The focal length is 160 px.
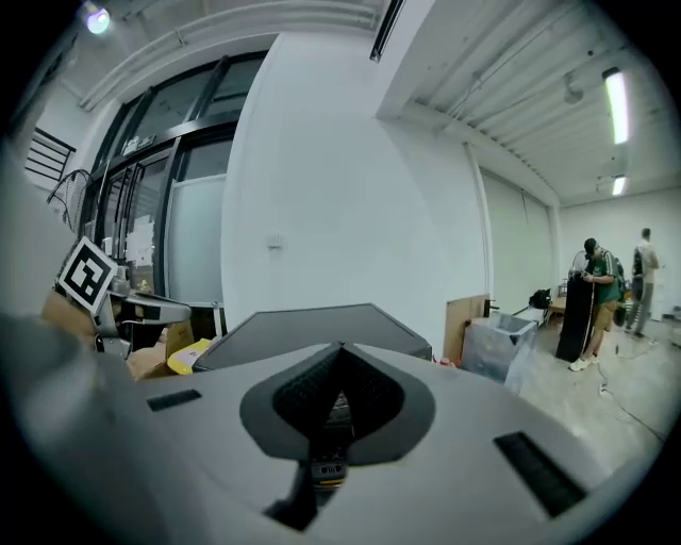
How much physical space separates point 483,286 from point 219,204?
2741 millimetres

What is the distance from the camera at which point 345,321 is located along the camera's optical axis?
550mm

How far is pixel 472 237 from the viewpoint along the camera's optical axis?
133.8 centimetres

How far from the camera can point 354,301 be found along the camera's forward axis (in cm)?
109.1

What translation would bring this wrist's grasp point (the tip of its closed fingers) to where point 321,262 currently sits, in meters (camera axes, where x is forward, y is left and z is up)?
(0.942, 0.137, 0.085)

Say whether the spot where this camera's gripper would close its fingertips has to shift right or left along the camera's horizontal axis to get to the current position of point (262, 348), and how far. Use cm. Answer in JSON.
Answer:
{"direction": "left", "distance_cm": 19.7}

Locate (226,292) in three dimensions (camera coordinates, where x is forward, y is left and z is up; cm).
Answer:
(90.9, 77.1, -16.5)

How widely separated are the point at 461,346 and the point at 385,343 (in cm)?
149.0

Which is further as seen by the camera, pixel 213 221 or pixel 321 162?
pixel 213 221

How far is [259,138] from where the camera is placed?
37.46 inches

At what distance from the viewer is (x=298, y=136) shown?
3.316 ft

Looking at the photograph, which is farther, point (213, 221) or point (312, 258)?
point (213, 221)

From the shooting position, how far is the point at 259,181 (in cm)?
96.4

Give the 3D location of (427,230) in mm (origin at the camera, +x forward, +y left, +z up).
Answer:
(1215, -686, 301)

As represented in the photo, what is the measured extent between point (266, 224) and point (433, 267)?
130.8cm

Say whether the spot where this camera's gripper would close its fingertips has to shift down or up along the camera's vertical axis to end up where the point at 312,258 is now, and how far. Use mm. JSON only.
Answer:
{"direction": "up", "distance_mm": 112}

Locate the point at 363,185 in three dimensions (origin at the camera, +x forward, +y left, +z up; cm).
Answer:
(110.6, -14.5, 60.2)

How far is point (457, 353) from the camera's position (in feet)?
4.149

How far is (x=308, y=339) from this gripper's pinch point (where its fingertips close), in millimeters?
334

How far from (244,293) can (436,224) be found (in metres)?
1.574

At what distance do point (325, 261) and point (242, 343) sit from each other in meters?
0.735

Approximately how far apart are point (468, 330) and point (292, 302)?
155.8 centimetres

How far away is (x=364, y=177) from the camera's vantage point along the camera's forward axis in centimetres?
111.0

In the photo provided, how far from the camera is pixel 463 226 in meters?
1.310
